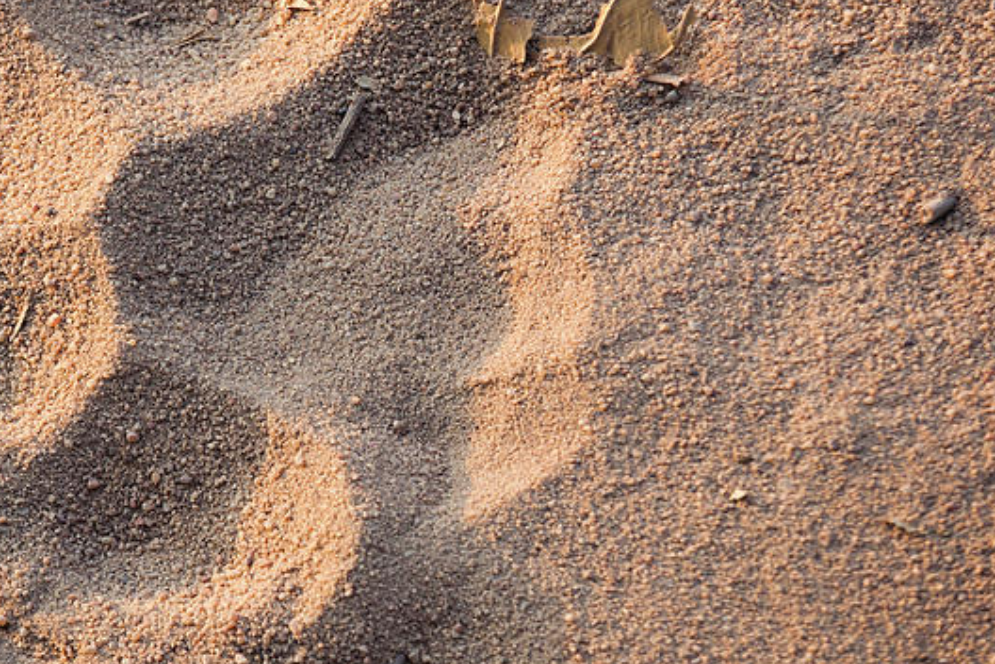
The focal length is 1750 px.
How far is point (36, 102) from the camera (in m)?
0.265
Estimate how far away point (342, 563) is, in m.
0.249
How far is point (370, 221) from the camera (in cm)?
26.1
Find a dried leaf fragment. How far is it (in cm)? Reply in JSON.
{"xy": [603, 38], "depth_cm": 26.0}
